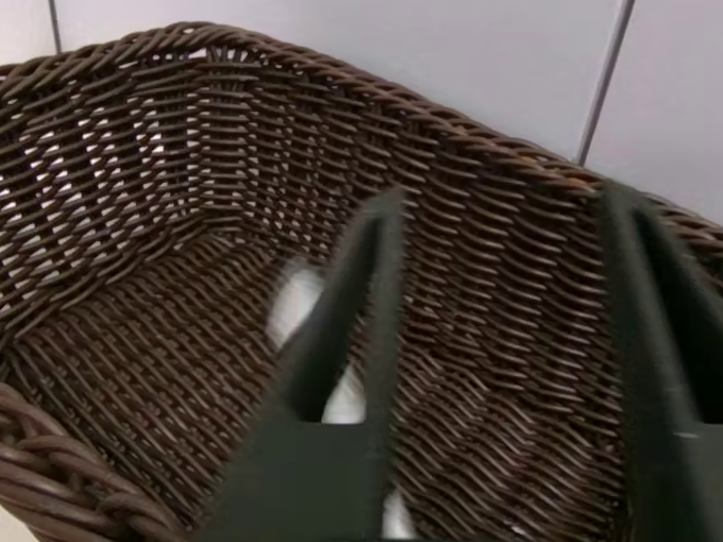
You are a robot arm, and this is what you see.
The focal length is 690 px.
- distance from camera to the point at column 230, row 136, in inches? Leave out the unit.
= 13.9
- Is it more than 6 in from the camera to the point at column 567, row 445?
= yes
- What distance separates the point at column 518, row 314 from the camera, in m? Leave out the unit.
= 0.285
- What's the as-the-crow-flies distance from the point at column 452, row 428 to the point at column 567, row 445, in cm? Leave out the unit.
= 4.7
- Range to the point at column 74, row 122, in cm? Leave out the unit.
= 30.5
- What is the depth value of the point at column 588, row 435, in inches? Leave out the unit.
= 10.8
